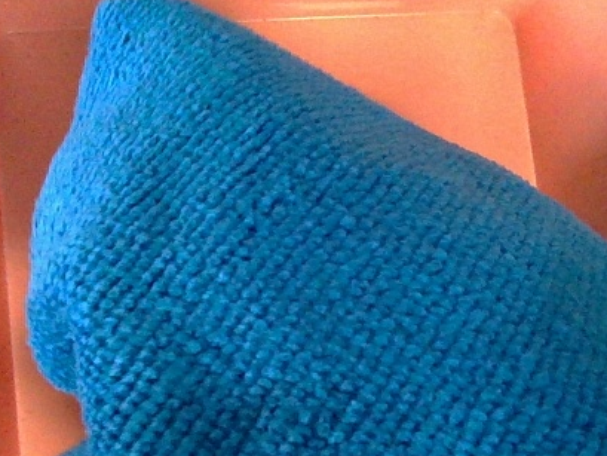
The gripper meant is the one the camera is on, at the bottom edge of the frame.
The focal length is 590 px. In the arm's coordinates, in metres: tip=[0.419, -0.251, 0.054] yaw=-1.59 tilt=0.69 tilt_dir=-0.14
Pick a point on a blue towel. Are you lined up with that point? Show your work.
Blue towel: at (376, 382)
Spot straight below the gripper: (362, 447)
Error right in the image ≈ -0.005 m, ignoring height (the point only appears right of the landing spot because of the viewpoint)
Error up in the image ≈ 0.009 m
Image right, in the arm's axes = (cos(yaw), sin(yaw)) = (cos(-1.59), sin(-1.59)) = (-0.019, -1.000)
Image up, in the arm's axes = (-sin(yaw), cos(yaw)) = (1.000, -0.019)
Move = error right × image right + error up × image up = -0.005 × (-0.019, -1.000) + 0.009 × (1.000, -0.019) = (0.009, 0.005) m
New position = tip + move = (0.419, -0.251) + (0.009, 0.005) = (0.428, -0.246) m
Length of the move = √(0.009² + 0.005²) = 0.010 m
Lined up (within 0.02 m)? 0.010 < 0.02, so yes
